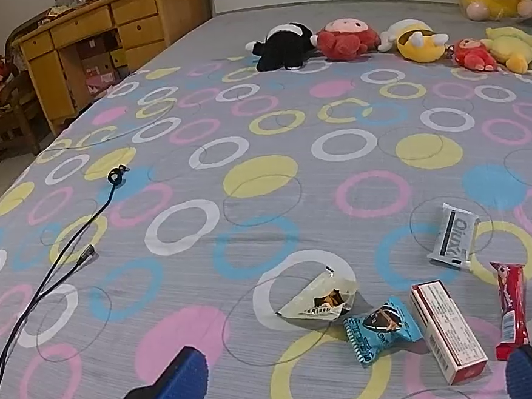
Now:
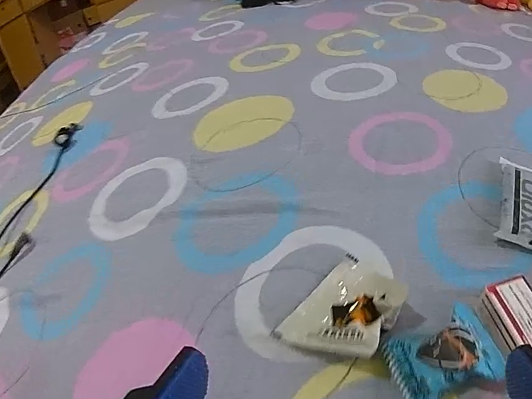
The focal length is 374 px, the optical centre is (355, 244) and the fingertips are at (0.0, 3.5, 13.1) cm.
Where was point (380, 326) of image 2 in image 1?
[341, 307]
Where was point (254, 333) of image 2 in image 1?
[264, 314]
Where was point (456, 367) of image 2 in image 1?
[384, 330]
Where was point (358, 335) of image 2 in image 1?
[327, 309]
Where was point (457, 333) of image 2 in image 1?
[386, 310]
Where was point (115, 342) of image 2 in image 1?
[169, 322]
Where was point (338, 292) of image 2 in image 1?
[319, 290]
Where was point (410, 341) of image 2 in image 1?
[360, 318]
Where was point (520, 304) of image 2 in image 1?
[434, 297]
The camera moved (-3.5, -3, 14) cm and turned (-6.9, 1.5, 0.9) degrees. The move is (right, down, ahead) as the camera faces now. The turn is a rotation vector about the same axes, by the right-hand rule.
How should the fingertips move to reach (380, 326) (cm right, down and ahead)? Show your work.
Match in image 1: (341, 307)
Lens distortion: small
Corrected for the turn = (341, 307) rotated by (6.9, -1.5, -0.9) degrees = (332, 262)
Shift in y = 262 - 326 = -64 px
Pixels from centre = 262 - 244 = 18 px
Depth = (focal length * move down - pixels from centre * move ahead) / shift = (374 * (-3) - 18 * 14) / (-64) = (-1122 - 252) / (-64) = -1374 / (-64) = 21.5 cm
Right of the camera = (x - centre x) * depth / focal length = (380 - 355) * 21.5 / 374 = 1.4 cm
Down from the camera = (y - centre y) * depth / focal length = (326 - 244) * 21.5 / 374 = 4.7 cm
Offset = (right, down, depth) - fingertips = (1.4, 4.7, 21.5) - (0.0, 3.5, 13.1) = (1.4, 1.2, 8.4) cm
If I closed now, would that point be between the fingertips? no
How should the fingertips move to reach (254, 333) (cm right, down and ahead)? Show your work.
Match in image 1: (264, 314)
Lens distortion: small
Corrected for the turn = (264, 314) rotated by (6.9, -1.5, -0.9) degrees = (256, 270)
Shift in y = 270 - 333 = -63 px
Pixels from centre = 270 - 244 = 26 px
Depth = (focal length * move down - pixels from centre * move ahead) / shift = (374 * (-3) - 26 * 14) / (-63) = (-1122 - 364) / (-63) = -1486 / (-63) = 23.6 cm
Right of the camera ~ -6.6 cm
Down from the camera ~ 5.9 cm
Offset = (right, down, depth) - fingertips = (-6.6, 5.9, 23.6) - (0.0, 3.5, 13.1) = (-6.6, 2.4, 10.5) cm
If I closed now, would that point be between the fingertips? no
